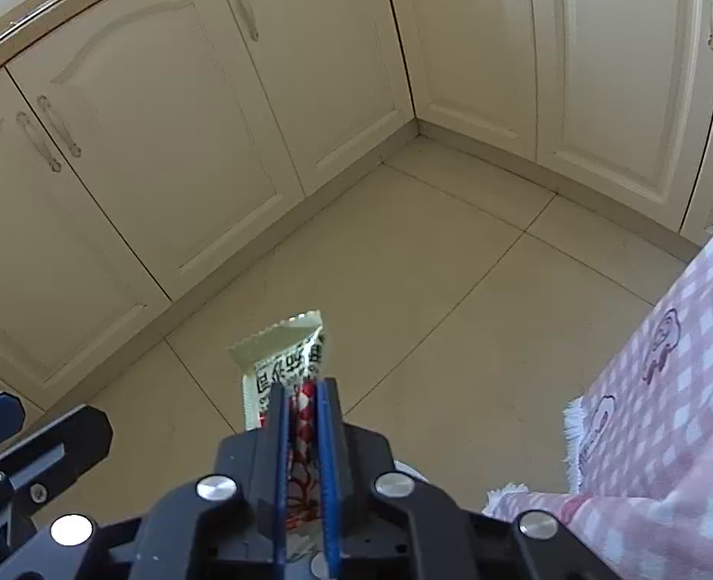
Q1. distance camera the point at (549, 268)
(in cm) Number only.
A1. 99

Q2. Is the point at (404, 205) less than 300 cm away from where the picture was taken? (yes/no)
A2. yes

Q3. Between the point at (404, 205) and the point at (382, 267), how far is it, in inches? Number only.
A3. 8

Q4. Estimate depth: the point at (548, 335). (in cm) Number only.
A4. 89

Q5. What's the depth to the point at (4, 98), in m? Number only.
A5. 0.56

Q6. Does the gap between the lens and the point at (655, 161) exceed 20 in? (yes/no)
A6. yes

